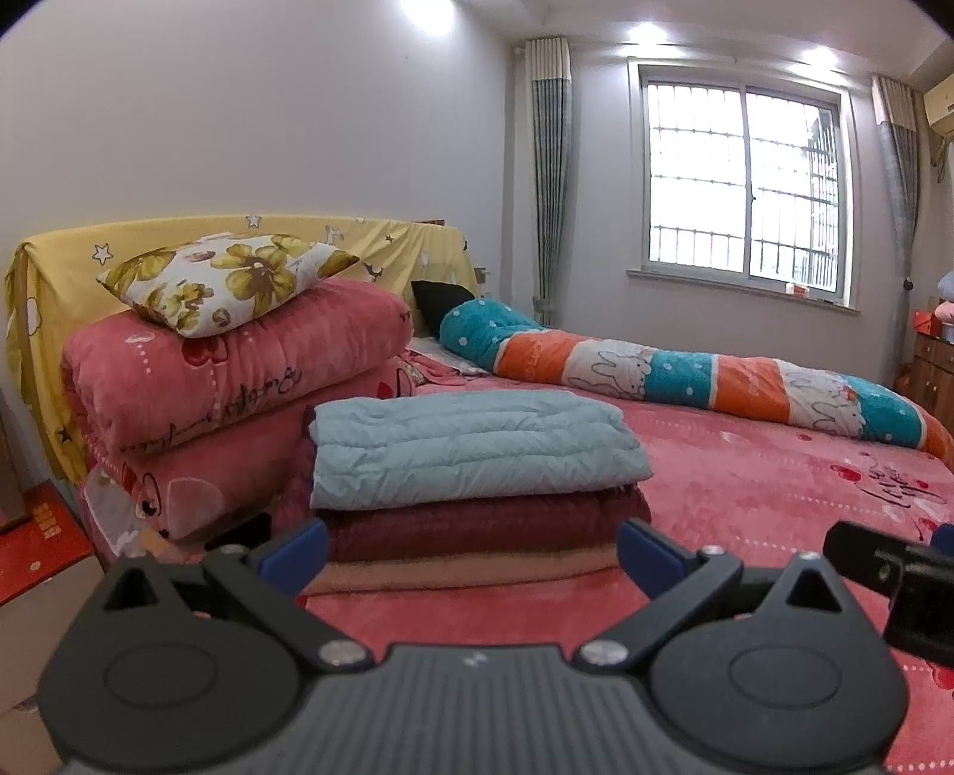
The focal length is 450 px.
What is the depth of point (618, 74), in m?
1.96
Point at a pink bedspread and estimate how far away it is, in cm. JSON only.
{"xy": [147, 388], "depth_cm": 42.5}
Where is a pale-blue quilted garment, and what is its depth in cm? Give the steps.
Location: (392, 453)
Opposite edges: (316, 456), (637, 438)
Span in pixels = sqrt((637 - 316)^2 + (456 - 438)^2) = 322 px
True span: about 38.5 cm
Depth = focal length * true span / span in pixels = 450 * 38.5 / 322 = 53.8 cm
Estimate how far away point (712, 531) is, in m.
0.60
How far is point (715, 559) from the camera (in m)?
0.09
